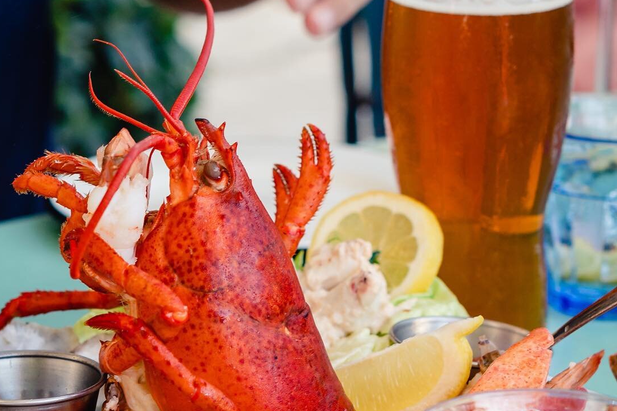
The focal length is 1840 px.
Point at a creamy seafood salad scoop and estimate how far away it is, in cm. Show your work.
Pixel: (361, 299)
Opposite edges: (300, 279), (462, 316)
Apparent size = √((462 - 300)² + (316 - 279)²) = 166 px
Actual size ≈ 7.0 cm
Distance = focal length × actual size / apparent size = 1840 × 7.0 / 166 = 77.6 cm
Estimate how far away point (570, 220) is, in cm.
86.7
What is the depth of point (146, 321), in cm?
68.2
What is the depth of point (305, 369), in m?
0.685
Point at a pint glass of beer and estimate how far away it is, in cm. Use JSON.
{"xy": [479, 110], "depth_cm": 82.7}
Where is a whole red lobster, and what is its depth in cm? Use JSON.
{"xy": [198, 316], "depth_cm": 67.9}
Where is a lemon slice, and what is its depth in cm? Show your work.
Pixel: (409, 375)
Opposite edges: (353, 404), (483, 321)
Apparent size = √((483 - 353)² + (404 - 321)²) = 154 px
Actual size ≈ 5.9 cm
Distance = focal length × actual size / apparent size = 1840 × 5.9 / 154 = 70.5 cm
